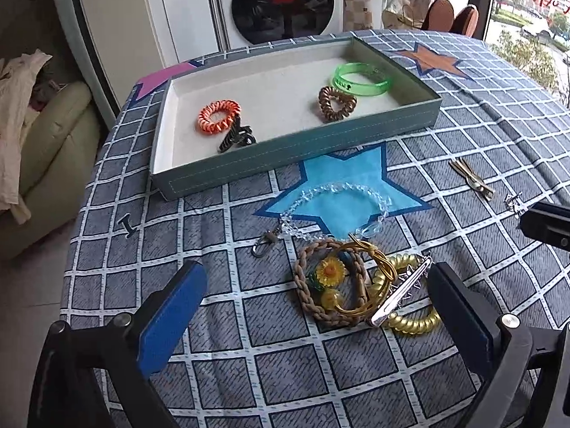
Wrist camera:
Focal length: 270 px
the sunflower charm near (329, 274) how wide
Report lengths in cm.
2.4 centimetres
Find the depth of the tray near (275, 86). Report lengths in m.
0.335 metres
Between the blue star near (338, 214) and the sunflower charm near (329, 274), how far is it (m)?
0.054 metres
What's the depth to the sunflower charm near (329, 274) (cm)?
16.4 centimetres
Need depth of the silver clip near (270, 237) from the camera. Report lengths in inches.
7.4 inches
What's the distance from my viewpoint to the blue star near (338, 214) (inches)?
8.1 inches
